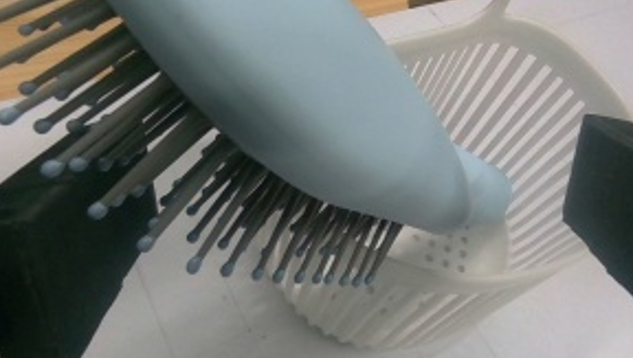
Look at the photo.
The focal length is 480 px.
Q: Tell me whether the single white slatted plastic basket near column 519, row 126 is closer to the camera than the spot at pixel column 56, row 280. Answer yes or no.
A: No
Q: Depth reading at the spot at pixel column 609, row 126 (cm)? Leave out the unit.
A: 8.6
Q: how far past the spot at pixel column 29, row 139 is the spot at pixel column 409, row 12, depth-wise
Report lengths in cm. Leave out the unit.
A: 11.0
